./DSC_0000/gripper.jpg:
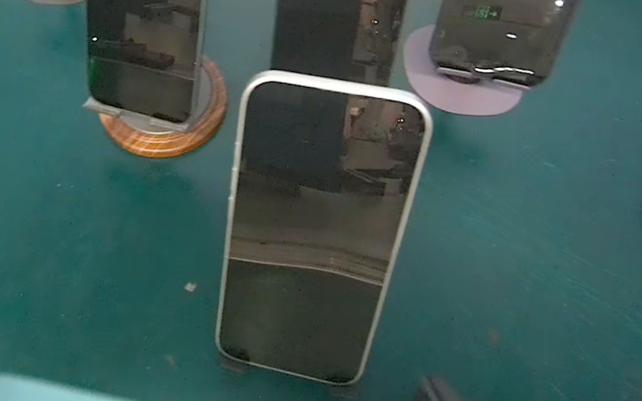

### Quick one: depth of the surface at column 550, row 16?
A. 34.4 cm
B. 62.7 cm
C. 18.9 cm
A.

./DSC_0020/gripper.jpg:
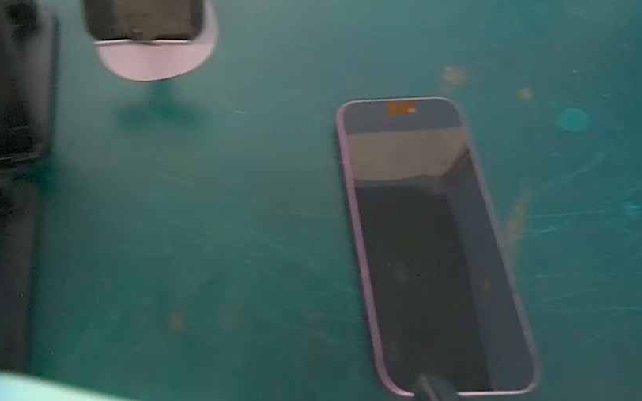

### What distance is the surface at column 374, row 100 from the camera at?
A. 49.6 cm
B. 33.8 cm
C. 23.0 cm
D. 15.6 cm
B.

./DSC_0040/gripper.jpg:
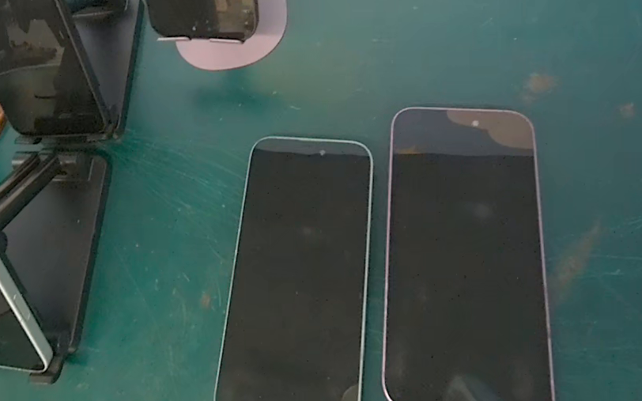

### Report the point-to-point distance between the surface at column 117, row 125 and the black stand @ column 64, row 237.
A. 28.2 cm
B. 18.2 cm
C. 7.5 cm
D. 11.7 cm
C.

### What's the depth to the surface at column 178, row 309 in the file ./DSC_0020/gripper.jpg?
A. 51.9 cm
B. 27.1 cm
B.

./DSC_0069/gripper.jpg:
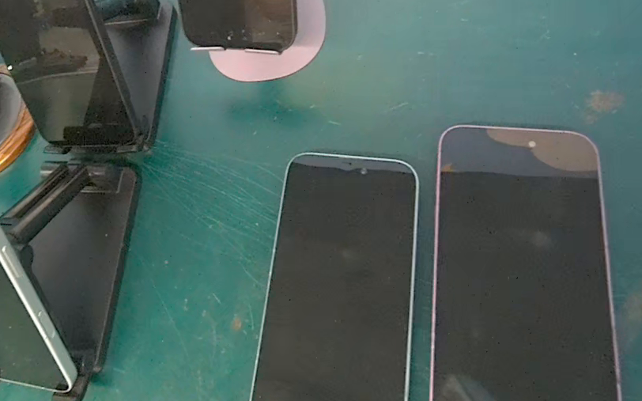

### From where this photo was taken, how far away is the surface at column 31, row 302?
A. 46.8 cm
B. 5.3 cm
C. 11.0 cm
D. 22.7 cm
D.

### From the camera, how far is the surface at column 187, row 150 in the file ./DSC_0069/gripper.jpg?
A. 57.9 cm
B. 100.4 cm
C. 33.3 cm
C.

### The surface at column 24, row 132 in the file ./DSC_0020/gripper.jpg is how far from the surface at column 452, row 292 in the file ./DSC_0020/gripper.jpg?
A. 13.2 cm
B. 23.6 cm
B.

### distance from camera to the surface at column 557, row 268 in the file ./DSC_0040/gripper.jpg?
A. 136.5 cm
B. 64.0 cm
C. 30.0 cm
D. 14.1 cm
C.

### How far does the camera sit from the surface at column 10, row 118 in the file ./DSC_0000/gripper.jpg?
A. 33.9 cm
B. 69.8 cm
A.

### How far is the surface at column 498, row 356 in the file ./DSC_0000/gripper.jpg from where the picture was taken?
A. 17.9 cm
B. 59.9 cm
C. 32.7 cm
C.

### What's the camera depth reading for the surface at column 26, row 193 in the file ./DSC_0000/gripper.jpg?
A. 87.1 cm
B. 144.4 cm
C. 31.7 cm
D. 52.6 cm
C.

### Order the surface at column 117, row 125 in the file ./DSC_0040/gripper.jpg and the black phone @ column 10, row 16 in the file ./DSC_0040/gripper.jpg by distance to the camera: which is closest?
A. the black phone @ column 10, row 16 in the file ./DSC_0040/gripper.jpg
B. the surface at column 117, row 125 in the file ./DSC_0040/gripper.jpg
A.

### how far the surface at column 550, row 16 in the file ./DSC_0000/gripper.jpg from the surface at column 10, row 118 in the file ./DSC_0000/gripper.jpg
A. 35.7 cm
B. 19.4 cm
A.

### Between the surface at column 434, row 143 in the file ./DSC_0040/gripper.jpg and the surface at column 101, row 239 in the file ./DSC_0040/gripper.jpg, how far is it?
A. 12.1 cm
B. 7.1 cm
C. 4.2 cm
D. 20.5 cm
D.

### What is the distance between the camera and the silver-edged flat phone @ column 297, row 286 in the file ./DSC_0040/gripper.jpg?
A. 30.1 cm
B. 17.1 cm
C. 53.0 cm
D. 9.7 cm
A.

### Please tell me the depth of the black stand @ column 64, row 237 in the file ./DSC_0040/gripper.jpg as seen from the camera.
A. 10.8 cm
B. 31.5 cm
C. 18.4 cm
B.

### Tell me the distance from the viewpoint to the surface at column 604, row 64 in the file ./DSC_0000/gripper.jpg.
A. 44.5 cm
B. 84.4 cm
A.

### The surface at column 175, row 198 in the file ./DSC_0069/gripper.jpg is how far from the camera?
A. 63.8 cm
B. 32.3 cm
B.

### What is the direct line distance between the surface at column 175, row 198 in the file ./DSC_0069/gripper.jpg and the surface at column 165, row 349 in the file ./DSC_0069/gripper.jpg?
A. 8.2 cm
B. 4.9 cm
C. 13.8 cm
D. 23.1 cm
A.

